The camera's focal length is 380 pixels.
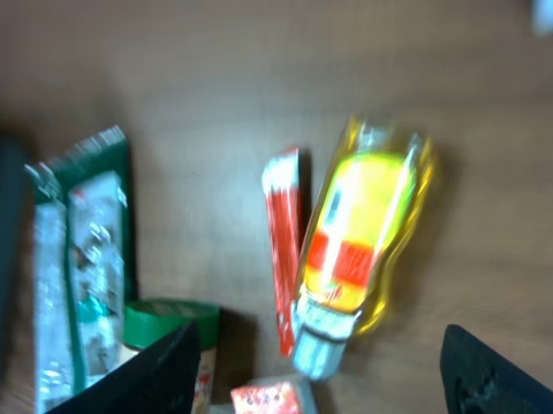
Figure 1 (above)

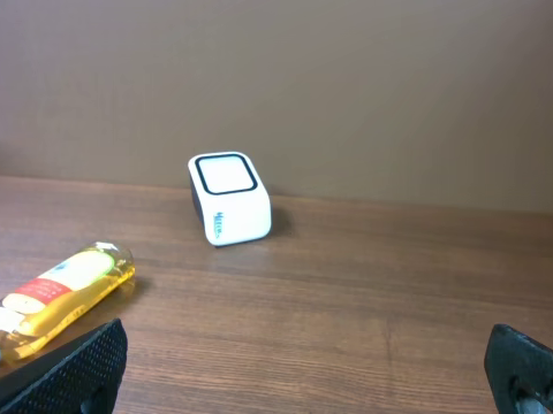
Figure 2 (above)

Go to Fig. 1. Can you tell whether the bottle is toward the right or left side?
right

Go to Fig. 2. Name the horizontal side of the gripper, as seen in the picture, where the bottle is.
left

